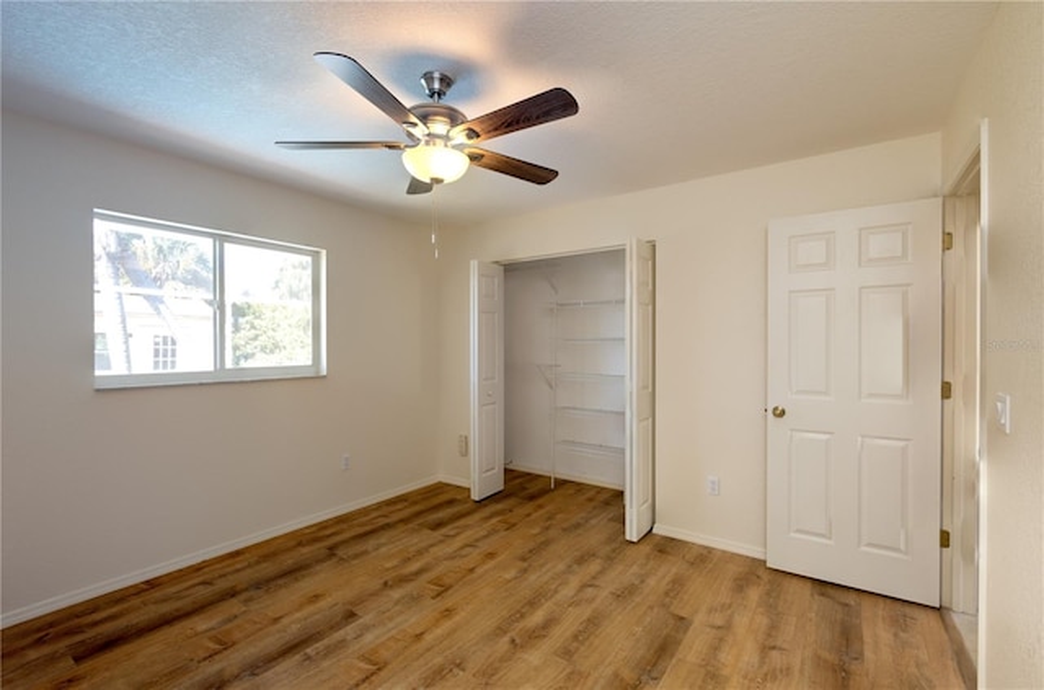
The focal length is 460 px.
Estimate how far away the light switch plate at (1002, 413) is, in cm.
139.7
